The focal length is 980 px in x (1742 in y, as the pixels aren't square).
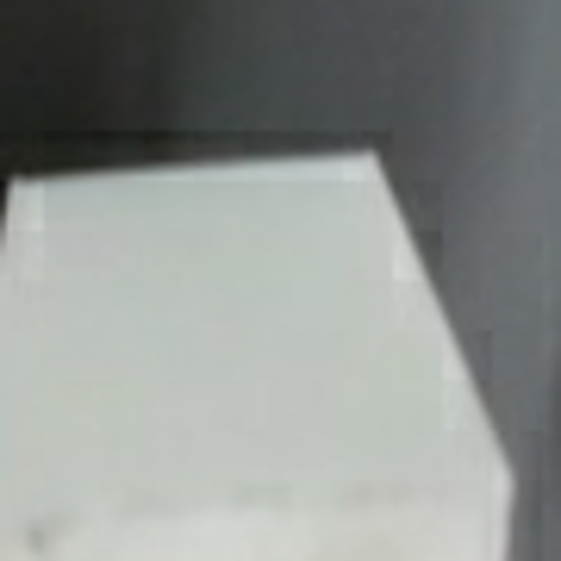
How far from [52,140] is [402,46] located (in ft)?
0.134

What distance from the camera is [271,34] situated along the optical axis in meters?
0.113

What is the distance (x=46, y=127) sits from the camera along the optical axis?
110mm

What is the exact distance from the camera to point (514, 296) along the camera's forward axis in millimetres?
126

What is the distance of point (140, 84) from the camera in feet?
0.364

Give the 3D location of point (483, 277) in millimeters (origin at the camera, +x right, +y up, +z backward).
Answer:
(24, 0, -125)

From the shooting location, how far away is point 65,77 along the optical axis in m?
0.109

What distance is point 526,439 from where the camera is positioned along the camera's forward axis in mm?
130

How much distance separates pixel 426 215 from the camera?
4.78 inches

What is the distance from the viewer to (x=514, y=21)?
11.9cm

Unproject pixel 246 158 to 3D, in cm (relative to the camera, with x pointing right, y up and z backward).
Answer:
(-0.4, 0.8, -11.6)

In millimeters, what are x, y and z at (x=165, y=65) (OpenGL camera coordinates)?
(-13, 14, -111)

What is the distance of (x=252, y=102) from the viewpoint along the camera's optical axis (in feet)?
0.375
